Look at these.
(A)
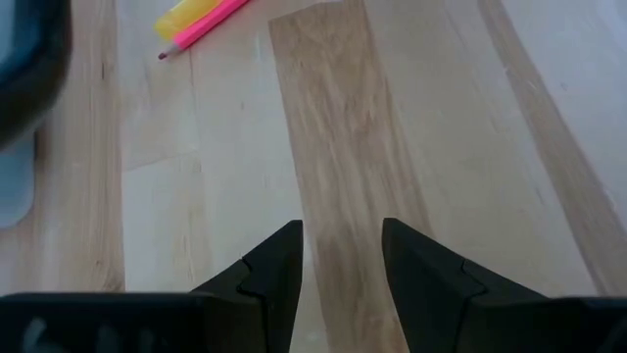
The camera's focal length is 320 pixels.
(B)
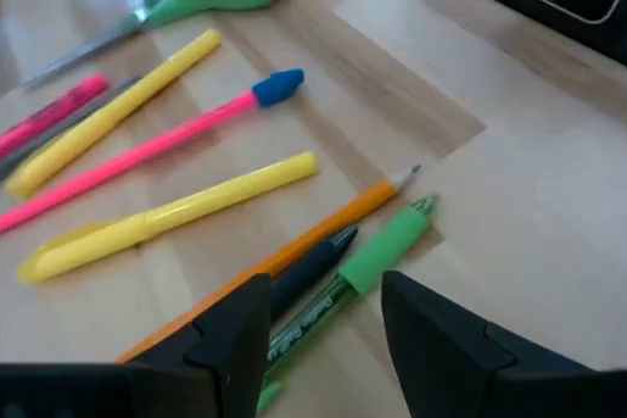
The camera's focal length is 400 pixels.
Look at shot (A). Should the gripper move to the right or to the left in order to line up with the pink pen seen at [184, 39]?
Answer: left
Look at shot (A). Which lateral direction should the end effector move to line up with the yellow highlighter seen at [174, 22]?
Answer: left
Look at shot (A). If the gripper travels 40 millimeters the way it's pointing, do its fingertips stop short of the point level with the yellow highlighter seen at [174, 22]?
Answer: yes
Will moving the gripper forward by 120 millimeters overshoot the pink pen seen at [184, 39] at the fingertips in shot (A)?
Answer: yes
